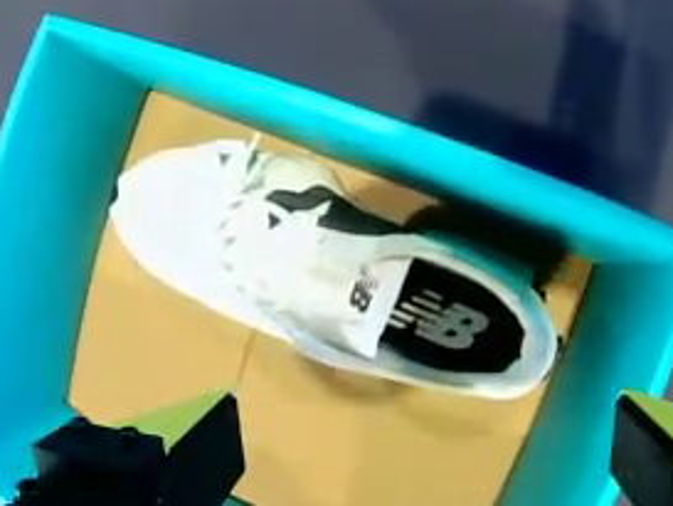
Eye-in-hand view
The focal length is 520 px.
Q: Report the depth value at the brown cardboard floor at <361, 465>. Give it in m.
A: 0.363 meters
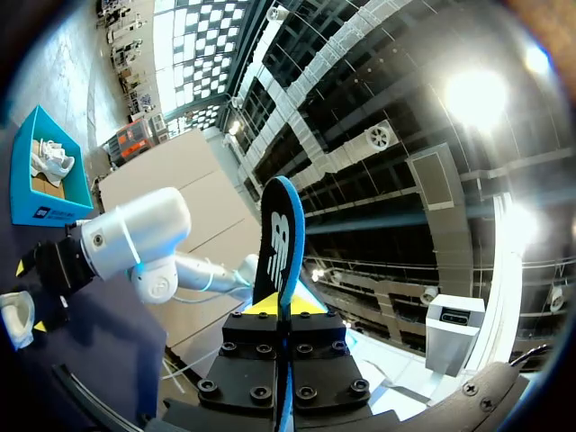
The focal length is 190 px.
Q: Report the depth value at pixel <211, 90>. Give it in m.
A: 6.213 meters
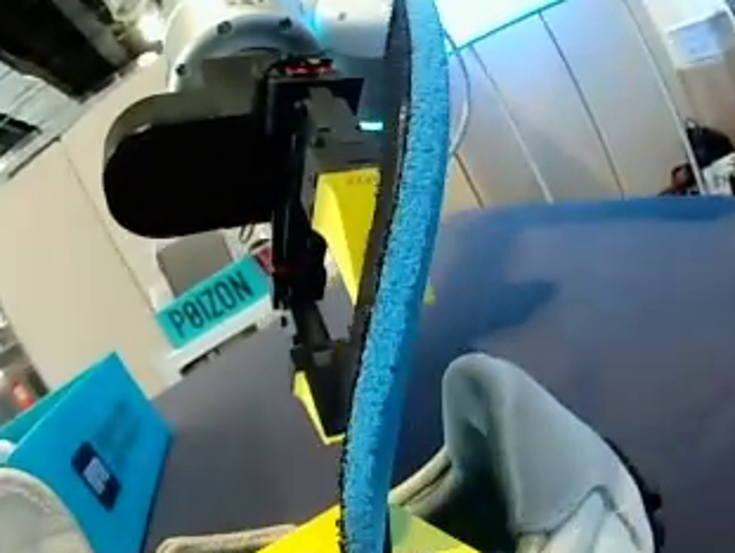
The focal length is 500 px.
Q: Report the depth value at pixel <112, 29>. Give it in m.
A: 5.484 meters
